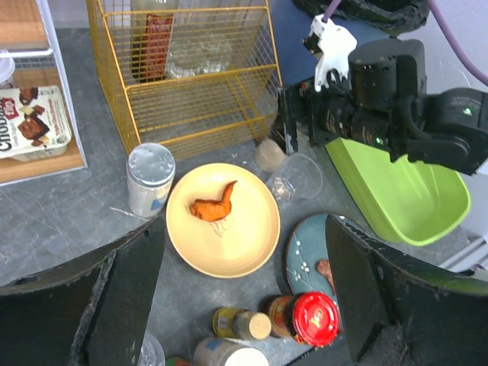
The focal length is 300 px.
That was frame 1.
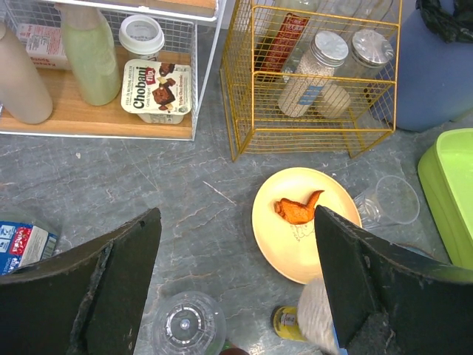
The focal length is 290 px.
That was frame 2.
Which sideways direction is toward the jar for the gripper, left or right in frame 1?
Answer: left
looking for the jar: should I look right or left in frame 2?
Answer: right
